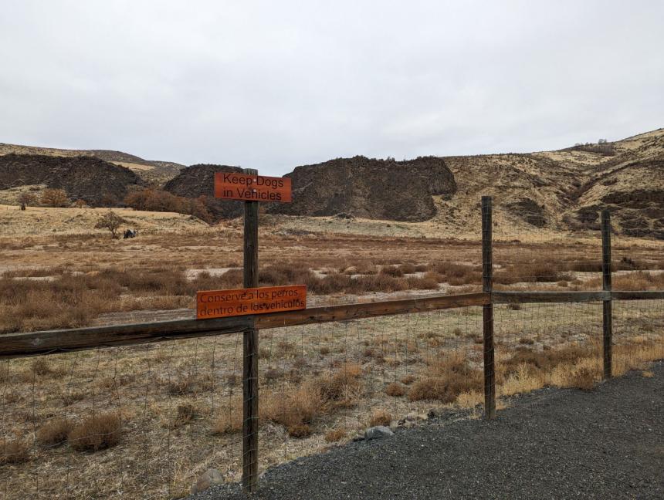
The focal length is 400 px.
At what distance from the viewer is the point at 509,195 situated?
6888cm

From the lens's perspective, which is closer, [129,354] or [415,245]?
[129,354]

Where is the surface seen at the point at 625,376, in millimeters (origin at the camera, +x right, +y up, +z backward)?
(4596, -1992, -6277)

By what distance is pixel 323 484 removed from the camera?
3455 mm

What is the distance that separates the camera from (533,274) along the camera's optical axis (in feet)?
64.6

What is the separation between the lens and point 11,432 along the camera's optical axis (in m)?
4.84

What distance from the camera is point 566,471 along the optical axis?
11.9 feet

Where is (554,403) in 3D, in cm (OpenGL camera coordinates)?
(292, -202, -525)

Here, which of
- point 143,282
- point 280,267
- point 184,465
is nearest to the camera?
point 184,465

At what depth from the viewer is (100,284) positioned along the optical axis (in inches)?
597

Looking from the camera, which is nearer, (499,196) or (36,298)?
(36,298)

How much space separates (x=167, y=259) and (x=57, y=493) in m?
24.1

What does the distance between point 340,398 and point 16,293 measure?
1274 cm

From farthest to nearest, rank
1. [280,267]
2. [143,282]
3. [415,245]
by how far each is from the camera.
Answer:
[415,245] → [280,267] → [143,282]

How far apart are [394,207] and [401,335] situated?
67829 millimetres

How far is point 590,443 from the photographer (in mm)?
4152

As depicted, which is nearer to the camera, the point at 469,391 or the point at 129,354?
the point at 469,391

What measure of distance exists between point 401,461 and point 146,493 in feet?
7.92

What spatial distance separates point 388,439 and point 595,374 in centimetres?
399

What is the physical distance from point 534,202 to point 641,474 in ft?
233

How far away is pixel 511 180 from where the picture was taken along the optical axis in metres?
72.8

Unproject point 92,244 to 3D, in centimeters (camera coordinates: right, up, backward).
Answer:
(-2385, 50, -3981)

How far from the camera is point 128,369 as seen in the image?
7.24 meters
